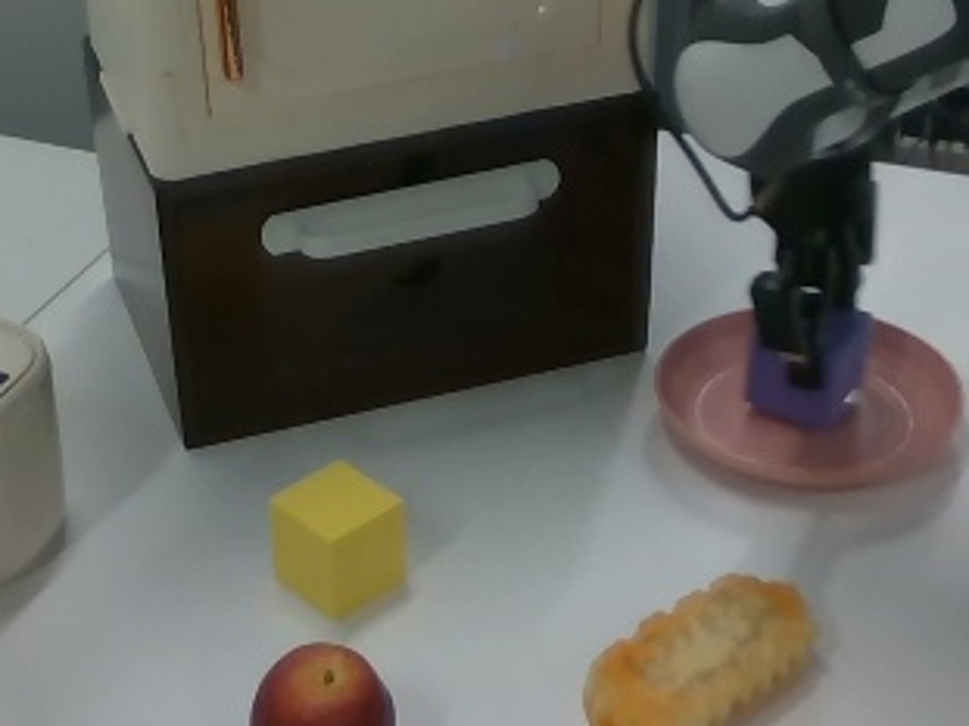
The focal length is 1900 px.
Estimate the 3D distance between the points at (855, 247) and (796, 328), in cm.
8.3
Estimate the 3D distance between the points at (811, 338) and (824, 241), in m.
0.063
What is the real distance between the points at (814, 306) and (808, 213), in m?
0.072
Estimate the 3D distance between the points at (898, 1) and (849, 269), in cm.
38.9
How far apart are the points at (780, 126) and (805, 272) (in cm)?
22.9
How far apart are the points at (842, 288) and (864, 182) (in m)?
0.115
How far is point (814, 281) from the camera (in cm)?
120.7
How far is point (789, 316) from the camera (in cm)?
118.5
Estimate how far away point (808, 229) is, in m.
1.176
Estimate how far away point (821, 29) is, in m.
0.934
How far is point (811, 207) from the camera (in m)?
1.168
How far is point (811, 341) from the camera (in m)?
1.218
